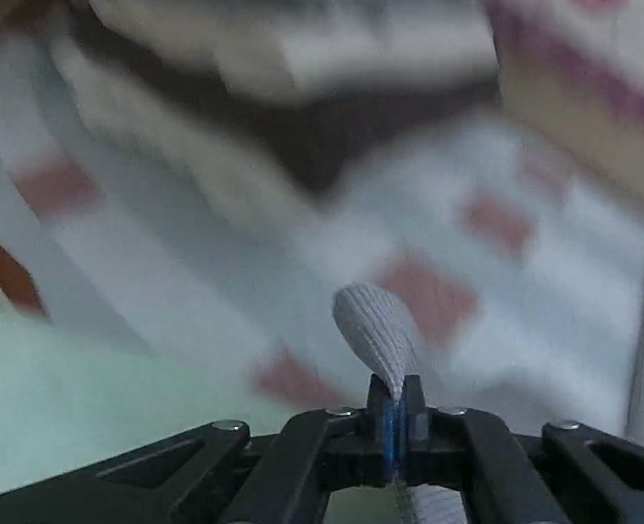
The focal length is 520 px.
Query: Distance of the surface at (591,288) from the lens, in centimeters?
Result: 39.0 cm, roughly.
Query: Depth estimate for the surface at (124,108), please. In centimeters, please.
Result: It's roughly 34.8 cm from the lens.
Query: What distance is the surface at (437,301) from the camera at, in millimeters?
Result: 340 mm.
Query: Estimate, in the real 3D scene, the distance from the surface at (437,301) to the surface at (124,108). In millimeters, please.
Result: Somewhere around 261 mm.
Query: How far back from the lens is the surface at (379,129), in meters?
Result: The surface at (379,129) sits about 0.314 m away.
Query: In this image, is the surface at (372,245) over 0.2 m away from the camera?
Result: Yep
